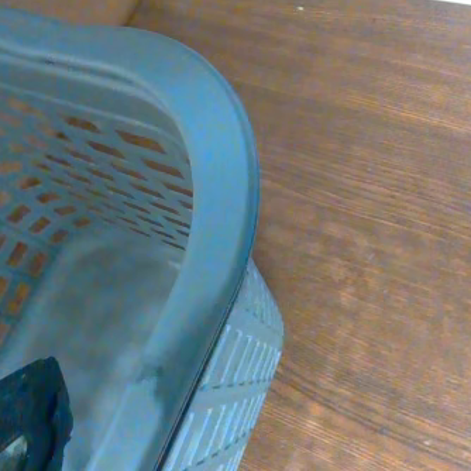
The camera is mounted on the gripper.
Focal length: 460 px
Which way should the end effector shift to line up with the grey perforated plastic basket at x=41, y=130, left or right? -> Left.
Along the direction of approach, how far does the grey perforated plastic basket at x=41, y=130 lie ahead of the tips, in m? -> About 0.17 meters.
